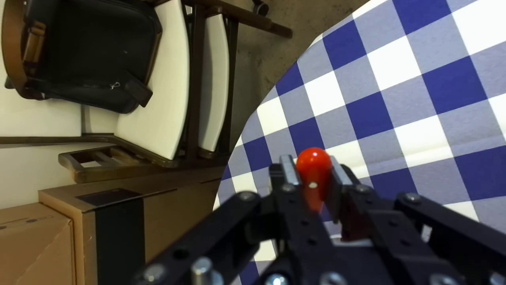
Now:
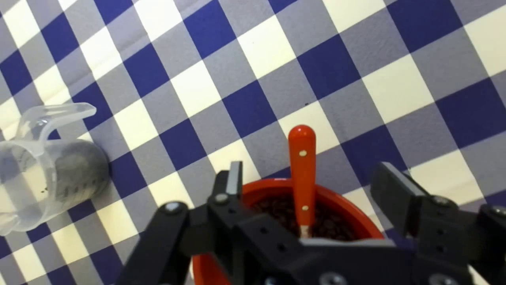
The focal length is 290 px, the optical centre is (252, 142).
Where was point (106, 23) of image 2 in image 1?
[439, 112]
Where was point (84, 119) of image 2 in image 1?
hidden
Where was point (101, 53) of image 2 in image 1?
[422, 142]
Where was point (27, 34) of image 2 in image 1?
[329, 105]
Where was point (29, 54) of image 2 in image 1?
[326, 124]
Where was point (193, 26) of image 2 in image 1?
out of view
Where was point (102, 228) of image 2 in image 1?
out of view
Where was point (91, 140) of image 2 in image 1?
hidden
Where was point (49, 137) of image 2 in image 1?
hidden
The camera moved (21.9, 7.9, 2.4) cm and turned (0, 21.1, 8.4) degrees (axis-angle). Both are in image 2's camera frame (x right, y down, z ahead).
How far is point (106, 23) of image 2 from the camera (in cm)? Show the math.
Match in image 1: (439, 112)
Lens distortion: small
Corrected for the turn = (439, 112) rotated by (0, -21.1, -8.4) degrees = (307, 100)
Shift in x = 307 − 106 = 201 px
Pixels from centre = 307 − 252 = 55 px
Depth = (focal length × move right − pixels from centre × move ahead) / shift = (290 × 21.9 − 55 × 2.4) / 201 = (6351 − 132) / 201 = 6219 / 201 = 30.9 cm
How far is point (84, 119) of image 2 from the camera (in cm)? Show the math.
Match in image 1: hidden, so can't triangulate
Estimated depth ≈ 33.3 cm
